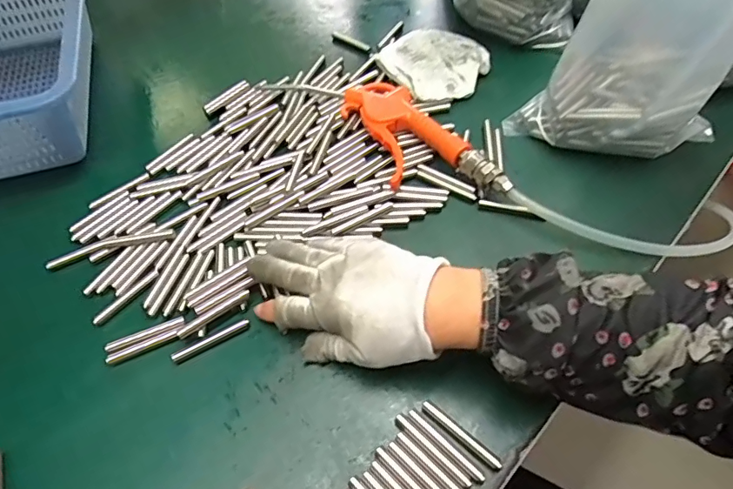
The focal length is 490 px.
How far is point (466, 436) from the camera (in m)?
0.308
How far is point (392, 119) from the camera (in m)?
0.453
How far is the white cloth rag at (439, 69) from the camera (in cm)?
52.7
